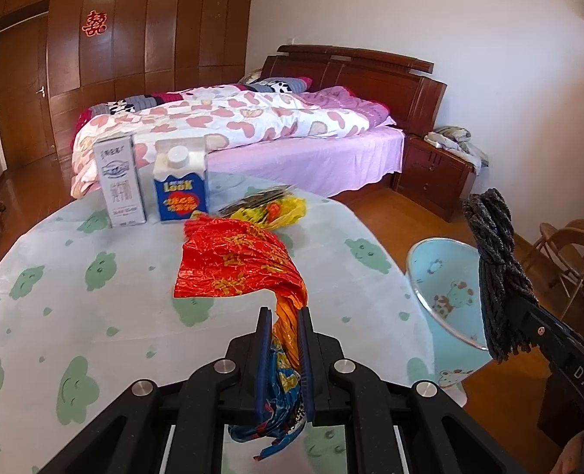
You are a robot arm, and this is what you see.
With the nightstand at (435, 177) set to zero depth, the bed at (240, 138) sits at -647 millimeters.
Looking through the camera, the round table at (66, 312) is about 203 millimeters away.
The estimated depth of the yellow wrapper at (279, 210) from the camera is 323 millimeters.
